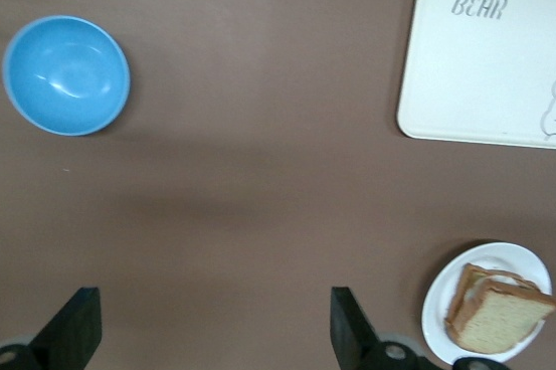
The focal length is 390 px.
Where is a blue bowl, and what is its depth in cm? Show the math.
Location: (67, 75)
Edge pixels: (3, 75), (130, 75)
Size in pixels = 130 - 3 = 127 px
Actual size ≈ 13.9 cm
Distance from the camera = focal length * actual size / size in pixels = 390 * 13.9 / 127 = 42.7 cm
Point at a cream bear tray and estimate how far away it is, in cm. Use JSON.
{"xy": [483, 72], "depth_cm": 55.9}
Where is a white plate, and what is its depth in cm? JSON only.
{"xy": [507, 256], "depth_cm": 60.2}
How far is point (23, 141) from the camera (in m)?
0.49
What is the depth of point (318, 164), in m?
0.55
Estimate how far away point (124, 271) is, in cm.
54.1
